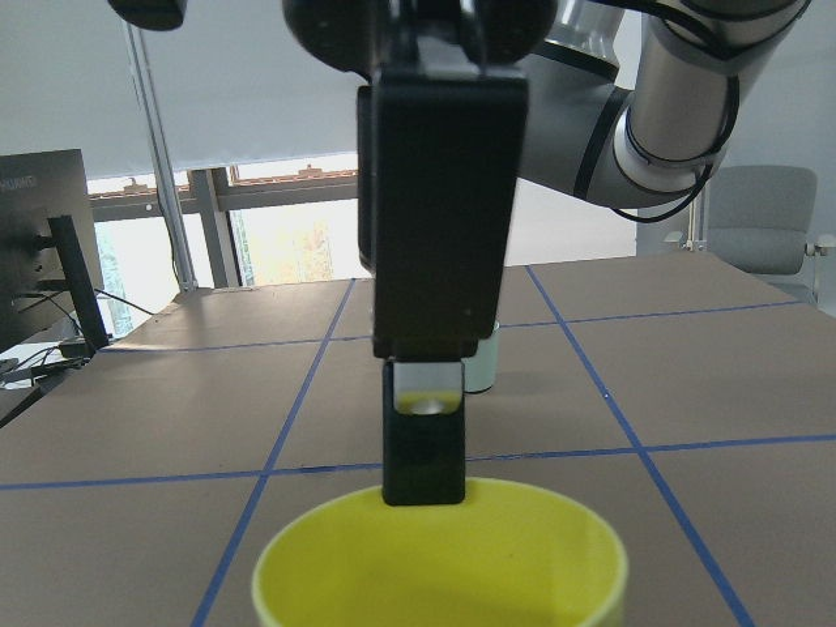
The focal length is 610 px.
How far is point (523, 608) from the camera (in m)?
0.154
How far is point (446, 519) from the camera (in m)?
0.159
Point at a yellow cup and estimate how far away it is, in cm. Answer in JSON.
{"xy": [520, 555], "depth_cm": 15.6}
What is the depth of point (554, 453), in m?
0.646
